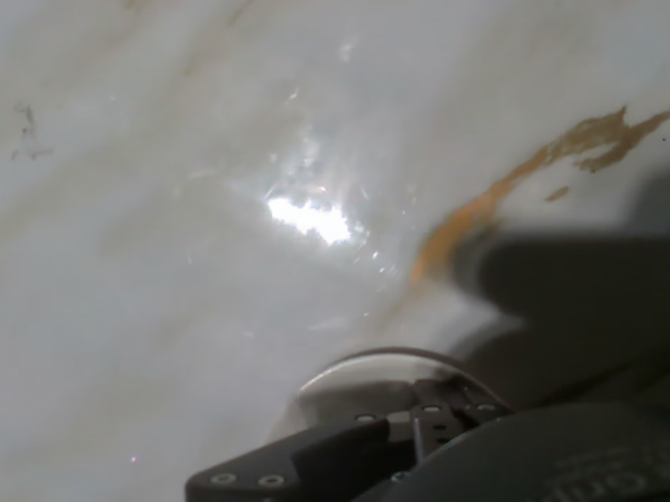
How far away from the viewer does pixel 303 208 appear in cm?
23.0

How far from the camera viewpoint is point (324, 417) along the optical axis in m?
0.22

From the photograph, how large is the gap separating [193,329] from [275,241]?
0.148 ft

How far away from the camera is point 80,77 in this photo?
235mm

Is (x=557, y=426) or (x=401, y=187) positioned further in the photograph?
(x=401, y=187)

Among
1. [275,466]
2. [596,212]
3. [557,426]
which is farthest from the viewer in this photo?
[596,212]

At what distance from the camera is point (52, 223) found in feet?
0.78

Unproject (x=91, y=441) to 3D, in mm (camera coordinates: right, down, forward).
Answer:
(-92, 72, 238)

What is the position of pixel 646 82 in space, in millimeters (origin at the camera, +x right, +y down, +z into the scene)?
(107, -58, 219)

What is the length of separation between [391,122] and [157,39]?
0.299 ft

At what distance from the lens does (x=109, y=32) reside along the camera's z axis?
233 mm

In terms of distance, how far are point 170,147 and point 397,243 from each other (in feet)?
0.30

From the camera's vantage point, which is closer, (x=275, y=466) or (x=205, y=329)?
(x=275, y=466)

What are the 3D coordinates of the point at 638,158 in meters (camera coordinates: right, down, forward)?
(0.105, -0.032, 0.220)

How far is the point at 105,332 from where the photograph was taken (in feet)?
0.78

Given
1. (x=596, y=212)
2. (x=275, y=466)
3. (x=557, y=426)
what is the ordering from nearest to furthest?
1. (x=557, y=426)
2. (x=275, y=466)
3. (x=596, y=212)

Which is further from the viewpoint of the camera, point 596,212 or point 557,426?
point 596,212

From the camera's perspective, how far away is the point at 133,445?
0.778 feet

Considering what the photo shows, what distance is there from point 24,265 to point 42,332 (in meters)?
0.03

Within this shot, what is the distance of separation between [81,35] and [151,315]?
0.351 ft

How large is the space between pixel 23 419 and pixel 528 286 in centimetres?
19.5

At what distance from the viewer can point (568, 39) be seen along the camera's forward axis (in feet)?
0.72

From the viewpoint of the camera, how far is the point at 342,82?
22.8cm
